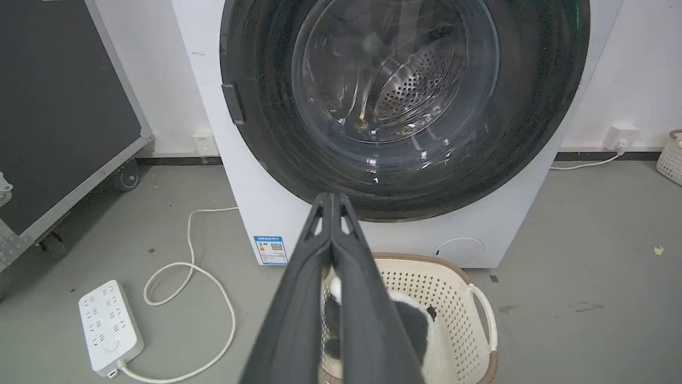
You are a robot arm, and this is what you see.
The camera sees the surface at 249,246 at a depth of 0.771 m.
Taking depth into account, the surface at 346,104 and the surface at 582,57 are 0.324 m apart.
As for the surface at 238,264 and the surface at 582,57, the farther away is the surface at 238,264.
